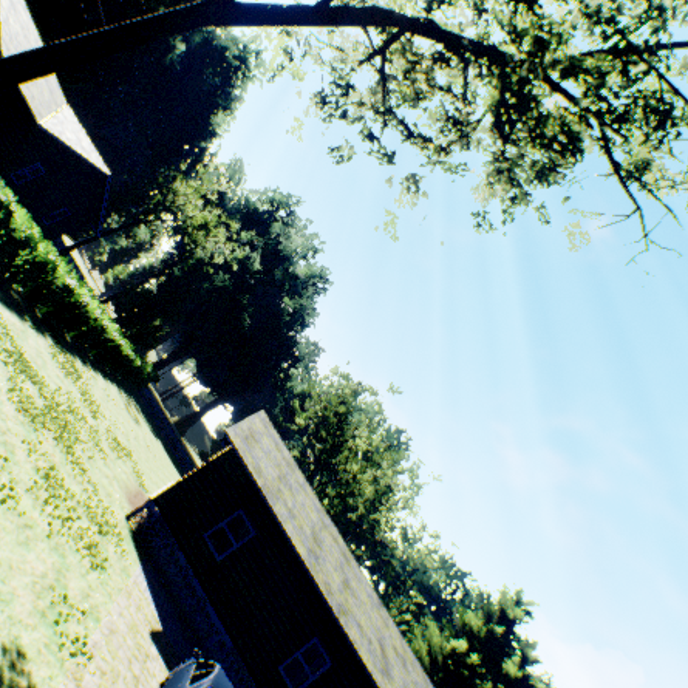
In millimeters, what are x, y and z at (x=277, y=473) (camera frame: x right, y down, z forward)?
(-2807, 5159, 20260)

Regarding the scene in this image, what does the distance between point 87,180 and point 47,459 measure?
21234 mm

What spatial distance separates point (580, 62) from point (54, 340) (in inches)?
898

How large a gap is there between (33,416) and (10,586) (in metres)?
6.63

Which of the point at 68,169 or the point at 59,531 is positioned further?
the point at 68,169

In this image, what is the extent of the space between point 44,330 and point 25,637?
1742 cm

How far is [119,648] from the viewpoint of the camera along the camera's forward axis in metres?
10.7

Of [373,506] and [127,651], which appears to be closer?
[127,651]

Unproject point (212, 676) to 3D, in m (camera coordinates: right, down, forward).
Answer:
(-2.66, 6.51, 10.08)

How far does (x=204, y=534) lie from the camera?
1782cm

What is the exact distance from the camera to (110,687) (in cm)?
931

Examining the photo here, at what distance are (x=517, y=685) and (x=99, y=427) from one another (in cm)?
6120

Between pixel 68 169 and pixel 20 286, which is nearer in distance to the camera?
pixel 20 286

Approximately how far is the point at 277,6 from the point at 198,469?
15.0 meters

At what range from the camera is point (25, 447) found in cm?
1142

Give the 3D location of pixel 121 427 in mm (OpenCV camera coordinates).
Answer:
(-13007, 4765, 27868)

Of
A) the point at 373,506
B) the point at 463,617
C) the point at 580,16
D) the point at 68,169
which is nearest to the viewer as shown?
the point at 580,16

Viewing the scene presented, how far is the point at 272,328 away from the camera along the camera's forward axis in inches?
3002

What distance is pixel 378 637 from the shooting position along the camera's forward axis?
20152 millimetres

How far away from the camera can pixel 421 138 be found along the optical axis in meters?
14.5

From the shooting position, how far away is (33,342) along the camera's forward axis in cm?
1801

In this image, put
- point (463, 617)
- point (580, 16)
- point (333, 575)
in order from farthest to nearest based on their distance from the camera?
1. point (463, 617)
2. point (333, 575)
3. point (580, 16)

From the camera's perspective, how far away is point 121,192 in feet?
211
